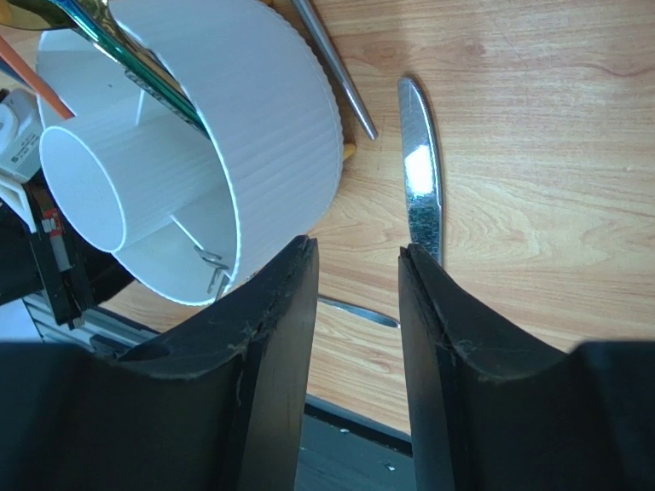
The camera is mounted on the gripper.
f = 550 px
Which direction, left or right, aligns the end effector with the silver knife near (x=417, y=123)?
a: right
b: left
a
What is the depth gap between the gripper fingertips and the silver knife near (x=417, y=123), along the approach direction only?
a: 109 millimeters
b: 68 millimeters
a
